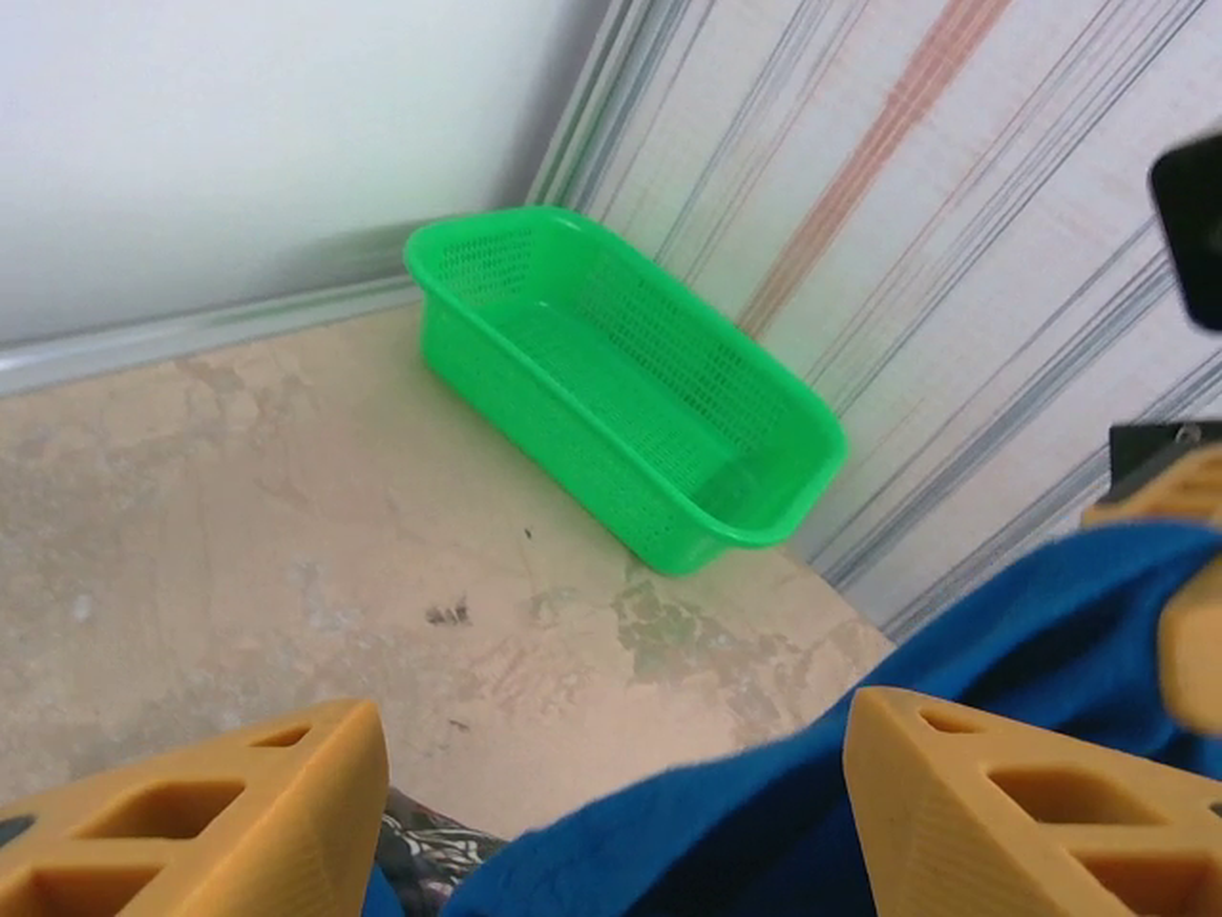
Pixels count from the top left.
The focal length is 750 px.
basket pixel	(631, 383)
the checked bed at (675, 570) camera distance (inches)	checked bed not found
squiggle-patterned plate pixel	squiggle-patterned plate not found
